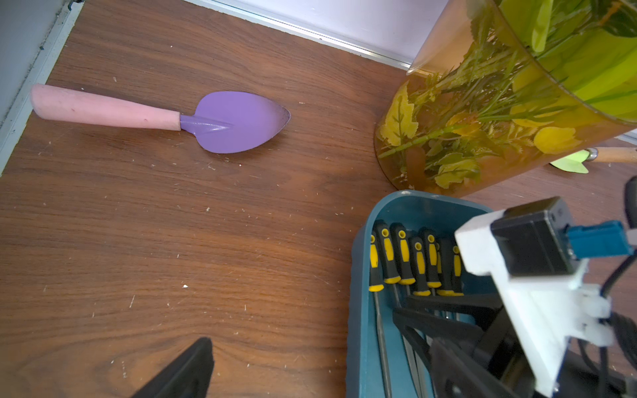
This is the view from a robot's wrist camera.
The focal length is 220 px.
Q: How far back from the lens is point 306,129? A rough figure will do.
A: Around 284 mm
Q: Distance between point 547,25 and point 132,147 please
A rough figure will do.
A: Around 364 mm
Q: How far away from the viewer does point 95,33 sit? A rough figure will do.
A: Around 256 mm
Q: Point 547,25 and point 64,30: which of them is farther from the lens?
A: Point 64,30
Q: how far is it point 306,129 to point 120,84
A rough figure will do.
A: Around 208 mm
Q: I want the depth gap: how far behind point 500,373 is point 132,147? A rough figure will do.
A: Around 92 mm
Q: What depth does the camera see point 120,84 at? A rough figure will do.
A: Around 245 mm
